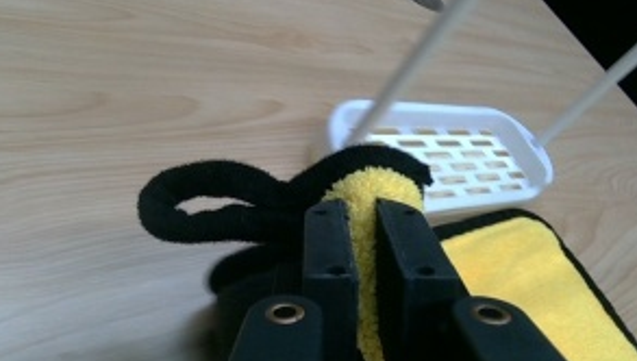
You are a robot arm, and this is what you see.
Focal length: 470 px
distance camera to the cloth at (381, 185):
3.9 inches
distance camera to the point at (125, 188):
7.4 inches
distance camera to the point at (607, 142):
17.0 inches
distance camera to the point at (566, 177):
14.0 inches
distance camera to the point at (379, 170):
3.9 inches
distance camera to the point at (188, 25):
10.6 inches
